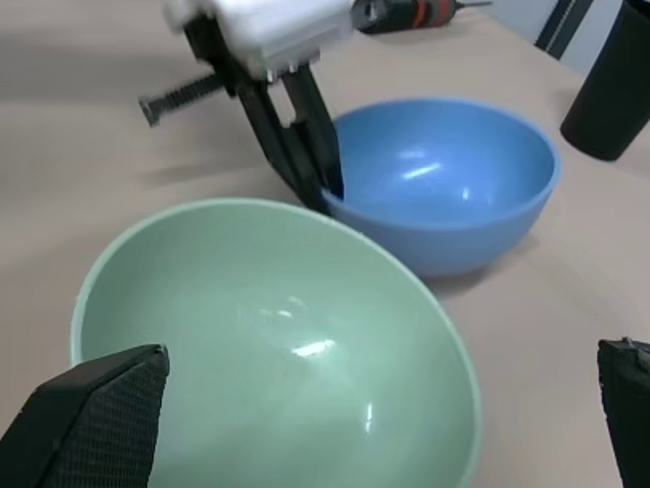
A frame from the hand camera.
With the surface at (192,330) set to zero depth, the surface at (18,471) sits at -18.8 cm.
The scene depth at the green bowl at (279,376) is 25.8 cm.
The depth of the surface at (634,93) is 51.2 cm.
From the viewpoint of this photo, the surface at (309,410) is 25.1 cm away.
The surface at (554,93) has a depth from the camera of 65.7 cm.
